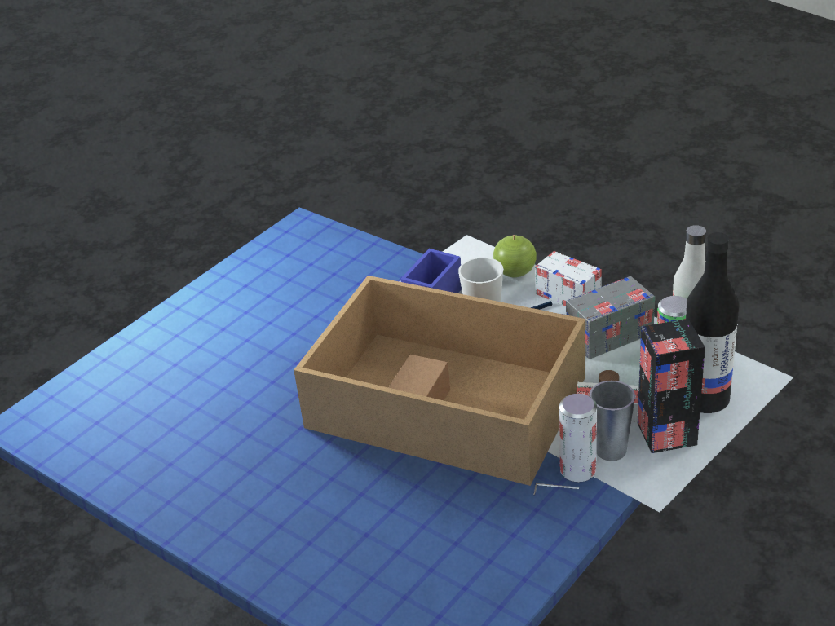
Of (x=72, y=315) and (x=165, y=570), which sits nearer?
(x=165, y=570)

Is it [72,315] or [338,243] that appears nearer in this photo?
[338,243]

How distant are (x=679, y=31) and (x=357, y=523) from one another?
3142mm

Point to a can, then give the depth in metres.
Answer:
(577, 437), 1.780 metres

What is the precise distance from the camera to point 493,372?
2050 millimetres

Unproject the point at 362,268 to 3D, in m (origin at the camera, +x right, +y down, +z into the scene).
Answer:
(-0.102, -0.082, 2.321)

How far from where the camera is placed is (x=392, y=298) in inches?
82.17

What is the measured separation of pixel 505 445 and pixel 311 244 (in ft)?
2.45

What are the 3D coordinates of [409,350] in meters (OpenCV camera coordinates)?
(-0.013, 0.064, 2.111)

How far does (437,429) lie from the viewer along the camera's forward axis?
1.85m

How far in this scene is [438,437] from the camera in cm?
186.3

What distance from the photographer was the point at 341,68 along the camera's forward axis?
4.44m

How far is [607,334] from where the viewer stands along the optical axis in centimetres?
204.8

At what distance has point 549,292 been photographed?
2188mm

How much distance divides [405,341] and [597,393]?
410 mm

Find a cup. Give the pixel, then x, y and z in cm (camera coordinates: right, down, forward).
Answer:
[612, 418], at (28.2, 15.3, 180.7)

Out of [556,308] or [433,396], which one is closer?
[433,396]

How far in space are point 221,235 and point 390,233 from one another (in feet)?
1.63

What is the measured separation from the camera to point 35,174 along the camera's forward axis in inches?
157.76
